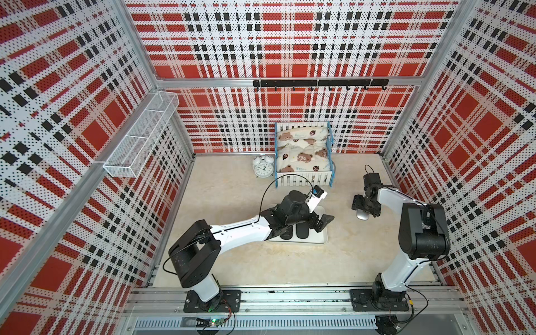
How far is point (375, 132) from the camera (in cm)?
116.6
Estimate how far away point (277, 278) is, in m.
0.80
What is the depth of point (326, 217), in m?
0.69
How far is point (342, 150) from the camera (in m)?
1.27
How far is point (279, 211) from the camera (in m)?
0.65
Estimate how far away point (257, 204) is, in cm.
103.9
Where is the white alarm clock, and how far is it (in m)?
(263, 167), 1.069 m
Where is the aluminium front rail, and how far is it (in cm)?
(447, 314), 73.4 cm
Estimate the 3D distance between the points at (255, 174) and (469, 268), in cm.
93.8
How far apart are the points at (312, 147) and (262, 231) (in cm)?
68.8
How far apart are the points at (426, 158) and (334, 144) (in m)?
0.47
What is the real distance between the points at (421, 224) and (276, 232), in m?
0.38
